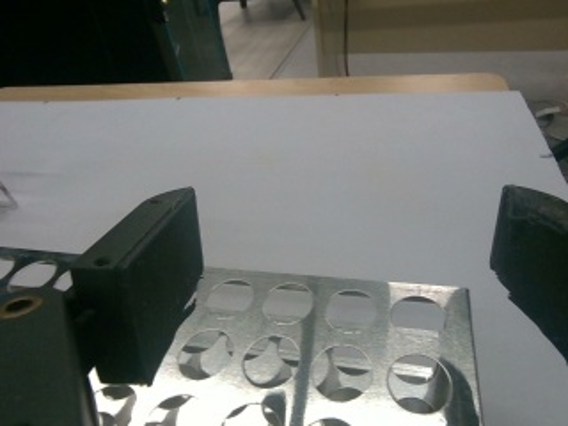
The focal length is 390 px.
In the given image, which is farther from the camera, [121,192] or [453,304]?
[121,192]

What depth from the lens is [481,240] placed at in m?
0.25

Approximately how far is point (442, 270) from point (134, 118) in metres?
0.40

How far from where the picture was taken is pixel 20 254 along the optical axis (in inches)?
7.52

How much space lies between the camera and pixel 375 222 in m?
0.28

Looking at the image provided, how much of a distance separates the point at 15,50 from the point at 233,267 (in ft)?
4.88

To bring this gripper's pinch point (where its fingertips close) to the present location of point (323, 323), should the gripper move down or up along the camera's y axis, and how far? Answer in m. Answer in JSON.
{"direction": "down", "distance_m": 0.032}

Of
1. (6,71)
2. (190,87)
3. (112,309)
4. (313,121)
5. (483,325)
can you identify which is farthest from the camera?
(6,71)

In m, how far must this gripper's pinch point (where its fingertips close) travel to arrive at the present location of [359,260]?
0.14

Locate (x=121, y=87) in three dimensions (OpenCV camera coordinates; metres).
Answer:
(-0.250, -0.194, 0.621)

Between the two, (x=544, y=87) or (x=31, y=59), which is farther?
(x=544, y=87)

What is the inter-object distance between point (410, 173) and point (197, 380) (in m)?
0.24

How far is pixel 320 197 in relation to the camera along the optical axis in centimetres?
30.8

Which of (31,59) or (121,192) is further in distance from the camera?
(31,59)

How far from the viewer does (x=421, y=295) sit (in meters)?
0.14

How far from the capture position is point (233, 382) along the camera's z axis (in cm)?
12.4

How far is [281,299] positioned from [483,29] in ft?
5.12

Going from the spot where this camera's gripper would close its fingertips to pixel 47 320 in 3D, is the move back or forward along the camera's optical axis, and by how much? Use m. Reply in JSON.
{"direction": "back", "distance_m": 0.048}

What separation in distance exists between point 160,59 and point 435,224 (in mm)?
1537

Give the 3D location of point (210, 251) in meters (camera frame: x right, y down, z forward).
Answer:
(-0.052, 0.027, 0.280)

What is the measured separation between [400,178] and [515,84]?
6.638 feet

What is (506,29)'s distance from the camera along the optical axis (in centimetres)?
131.3

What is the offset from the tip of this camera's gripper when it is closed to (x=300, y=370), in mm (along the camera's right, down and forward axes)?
(-14, 44, 12)

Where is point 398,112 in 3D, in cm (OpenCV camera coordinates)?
(12.0, -10.5, 39.5)

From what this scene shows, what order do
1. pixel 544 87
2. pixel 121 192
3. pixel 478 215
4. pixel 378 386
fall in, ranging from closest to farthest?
1. pixel 378 386
2. pixel 478 215
3. pixel 121 192
4. pixel 544 87

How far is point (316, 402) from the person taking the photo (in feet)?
0.38

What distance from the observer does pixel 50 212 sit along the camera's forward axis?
13.70 inches
